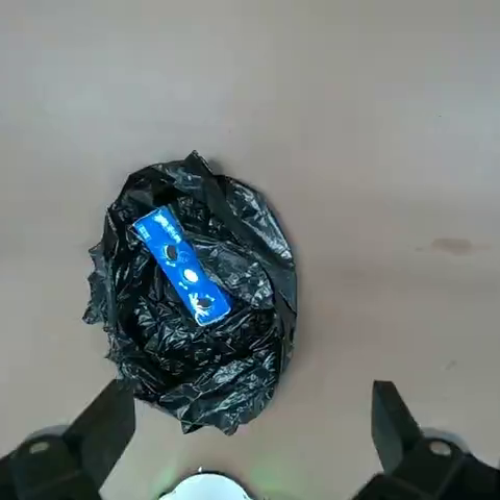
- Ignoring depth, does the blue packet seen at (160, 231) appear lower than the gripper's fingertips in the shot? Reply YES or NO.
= NO
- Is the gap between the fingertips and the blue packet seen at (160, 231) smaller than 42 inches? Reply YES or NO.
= YES
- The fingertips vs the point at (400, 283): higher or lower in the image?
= lower
